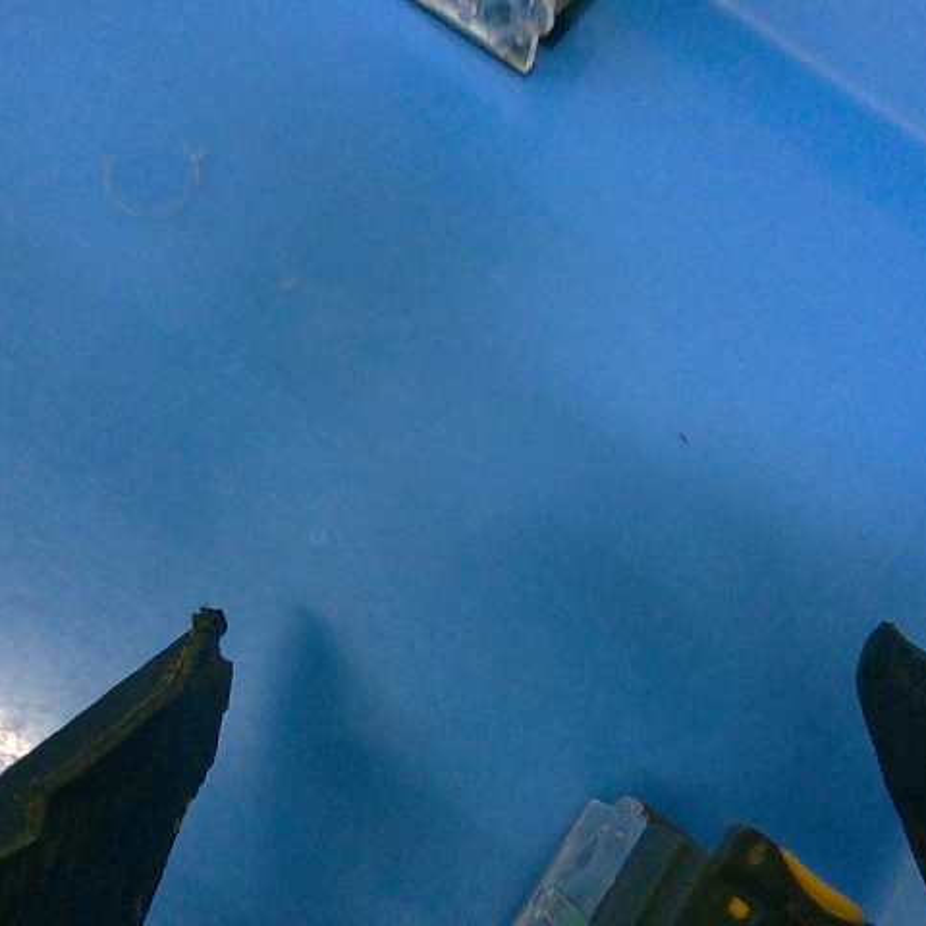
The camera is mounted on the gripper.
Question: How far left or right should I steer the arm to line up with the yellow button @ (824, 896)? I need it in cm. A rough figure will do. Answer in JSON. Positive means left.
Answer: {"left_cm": -4}

